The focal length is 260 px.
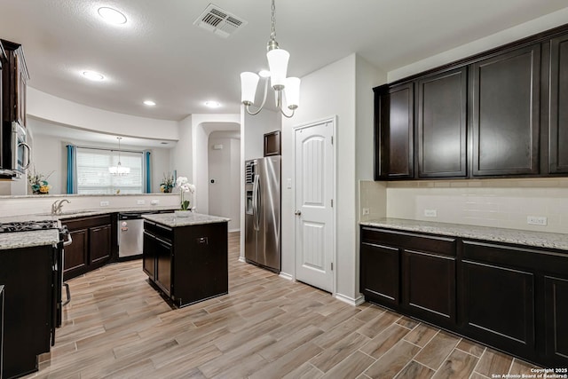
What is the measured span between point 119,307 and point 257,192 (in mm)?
2348

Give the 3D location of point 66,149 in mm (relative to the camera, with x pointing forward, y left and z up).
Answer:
(6887, 5801, 1063)

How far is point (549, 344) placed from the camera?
180 cm

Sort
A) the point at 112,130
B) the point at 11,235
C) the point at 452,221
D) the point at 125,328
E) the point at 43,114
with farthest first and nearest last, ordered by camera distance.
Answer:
the point at 112,130 → the point at 43,114 → the point at 452,221 → the point at 125,328 → the point at 11,235

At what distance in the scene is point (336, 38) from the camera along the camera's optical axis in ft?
8.63

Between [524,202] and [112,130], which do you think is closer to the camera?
[524,202]

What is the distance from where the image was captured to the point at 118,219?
4574 millimetres

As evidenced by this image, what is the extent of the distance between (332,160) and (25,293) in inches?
115

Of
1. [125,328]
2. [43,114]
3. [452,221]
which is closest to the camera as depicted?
[125,328]

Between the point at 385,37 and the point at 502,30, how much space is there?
1102 millimetres

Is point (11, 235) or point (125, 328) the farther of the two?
point (125, 328)

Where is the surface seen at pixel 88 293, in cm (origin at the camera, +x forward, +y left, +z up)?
(325, 246, -130)

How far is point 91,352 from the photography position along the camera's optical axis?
80.7 inches

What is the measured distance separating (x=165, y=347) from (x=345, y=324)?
5.26 ft

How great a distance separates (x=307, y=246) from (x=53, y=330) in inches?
102

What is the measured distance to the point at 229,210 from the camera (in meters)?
7.64

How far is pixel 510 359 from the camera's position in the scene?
1958mm

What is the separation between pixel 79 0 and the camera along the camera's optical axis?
2.08 meters

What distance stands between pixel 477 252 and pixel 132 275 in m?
4.38

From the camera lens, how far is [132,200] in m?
5.21

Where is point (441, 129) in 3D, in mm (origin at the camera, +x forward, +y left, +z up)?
(2689, -1638, 628)

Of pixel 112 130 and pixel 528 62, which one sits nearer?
pixel 528 62

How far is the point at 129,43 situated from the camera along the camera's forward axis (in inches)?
107
